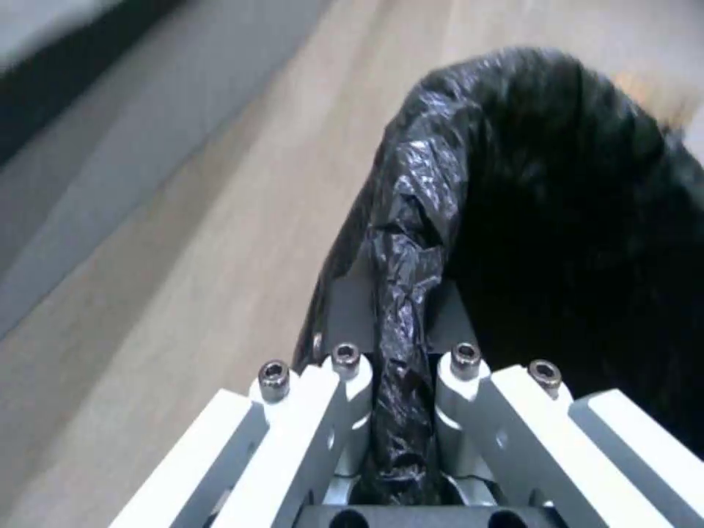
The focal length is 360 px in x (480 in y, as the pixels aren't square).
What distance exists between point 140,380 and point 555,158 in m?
0.468

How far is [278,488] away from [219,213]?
1.875 feet

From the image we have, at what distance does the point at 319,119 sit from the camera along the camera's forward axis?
0.753 m

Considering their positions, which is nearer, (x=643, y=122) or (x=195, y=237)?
(x=643, y=122)

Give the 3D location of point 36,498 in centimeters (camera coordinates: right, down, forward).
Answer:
(-32.3, 17.7, 36.4)

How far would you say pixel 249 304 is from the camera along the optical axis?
1.674 ft

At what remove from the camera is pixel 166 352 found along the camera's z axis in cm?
46.0

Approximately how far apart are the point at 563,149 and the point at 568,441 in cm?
14.0

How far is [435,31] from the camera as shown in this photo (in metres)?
1.039

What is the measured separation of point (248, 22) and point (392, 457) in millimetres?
691

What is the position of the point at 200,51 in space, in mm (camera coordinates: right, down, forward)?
(-239, -251, 558)

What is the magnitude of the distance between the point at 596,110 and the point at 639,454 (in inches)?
5.51

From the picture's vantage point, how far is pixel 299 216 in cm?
60.7

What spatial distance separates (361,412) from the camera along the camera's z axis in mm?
95

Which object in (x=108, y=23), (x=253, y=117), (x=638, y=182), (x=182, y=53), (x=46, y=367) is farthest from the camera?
(x=253, y=117)

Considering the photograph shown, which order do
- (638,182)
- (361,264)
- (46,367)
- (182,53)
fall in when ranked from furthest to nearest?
(182,53)
(46,367)
(638,182)
(361,264)

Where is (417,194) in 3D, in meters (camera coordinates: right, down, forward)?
(0.021, -0.018, 0.118)

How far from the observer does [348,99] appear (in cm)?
80.5

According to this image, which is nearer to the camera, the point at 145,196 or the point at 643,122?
the point at 643,122

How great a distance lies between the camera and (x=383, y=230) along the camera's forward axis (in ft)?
0.377

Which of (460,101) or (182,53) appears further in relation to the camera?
(182,53)

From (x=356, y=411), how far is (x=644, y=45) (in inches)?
61.22

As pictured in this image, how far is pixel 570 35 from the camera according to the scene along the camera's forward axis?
3.762ft
